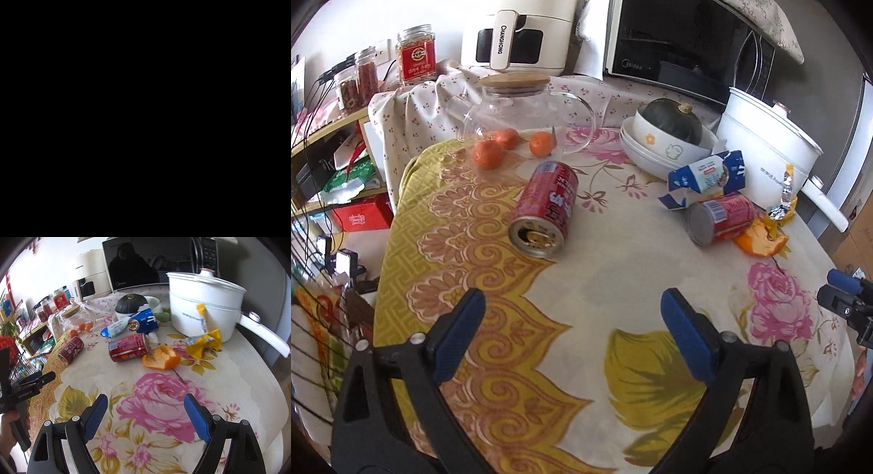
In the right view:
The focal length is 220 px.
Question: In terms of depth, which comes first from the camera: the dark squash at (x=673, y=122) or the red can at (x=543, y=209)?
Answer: the red can

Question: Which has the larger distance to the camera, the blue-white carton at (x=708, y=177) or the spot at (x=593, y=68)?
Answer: the spot at (x=593, y=68)

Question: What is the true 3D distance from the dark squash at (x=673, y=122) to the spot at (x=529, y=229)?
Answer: 9.5 inches

